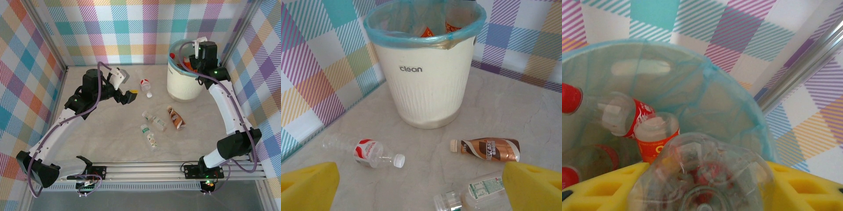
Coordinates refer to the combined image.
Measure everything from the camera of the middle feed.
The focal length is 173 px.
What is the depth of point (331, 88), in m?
0.56
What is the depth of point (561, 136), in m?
0.48
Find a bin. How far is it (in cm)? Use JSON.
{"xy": [426, 84], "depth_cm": 39.1}
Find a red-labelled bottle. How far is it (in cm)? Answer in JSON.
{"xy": [371, 153], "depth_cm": 42.0}
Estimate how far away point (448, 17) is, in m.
0.47
